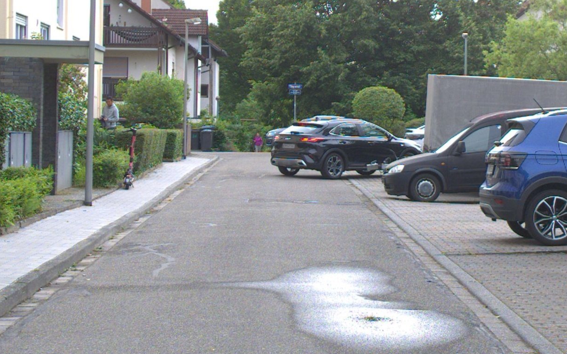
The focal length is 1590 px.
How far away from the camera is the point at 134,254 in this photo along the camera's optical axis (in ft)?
58.6

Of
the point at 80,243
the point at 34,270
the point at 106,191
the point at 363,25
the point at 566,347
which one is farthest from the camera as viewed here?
the point at 363,25

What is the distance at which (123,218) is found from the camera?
22469mm

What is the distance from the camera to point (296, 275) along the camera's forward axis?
15.1m

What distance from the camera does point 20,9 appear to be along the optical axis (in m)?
35.5

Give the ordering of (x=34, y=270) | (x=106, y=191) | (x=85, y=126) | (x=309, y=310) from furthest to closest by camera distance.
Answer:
(x=85, y=126)
(x=106, y=191)
(x=34, y=270)
(x=309, y=310)

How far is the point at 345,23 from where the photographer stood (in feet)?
228

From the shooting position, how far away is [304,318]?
1202 cm

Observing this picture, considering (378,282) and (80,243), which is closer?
(378,282)

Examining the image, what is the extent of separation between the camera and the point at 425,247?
18.8 m

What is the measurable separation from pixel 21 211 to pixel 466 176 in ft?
44.4

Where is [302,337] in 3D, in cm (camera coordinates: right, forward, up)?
(13, 1092, -109)

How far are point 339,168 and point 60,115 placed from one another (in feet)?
41.4

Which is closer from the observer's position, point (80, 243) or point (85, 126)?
point (80, 243)

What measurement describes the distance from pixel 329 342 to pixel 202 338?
889 millimetres

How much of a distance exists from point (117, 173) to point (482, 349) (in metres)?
20.8

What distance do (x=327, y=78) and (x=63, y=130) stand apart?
42.5 metres

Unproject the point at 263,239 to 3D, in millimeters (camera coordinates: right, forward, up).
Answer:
(-247, 19474, -755)

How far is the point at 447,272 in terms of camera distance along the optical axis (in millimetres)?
15788

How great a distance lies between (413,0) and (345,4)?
10.8 ft

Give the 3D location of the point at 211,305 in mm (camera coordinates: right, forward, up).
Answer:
(-584, 12836, -1030)

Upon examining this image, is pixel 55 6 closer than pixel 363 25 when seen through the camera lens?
Yes

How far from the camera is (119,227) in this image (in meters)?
20.6
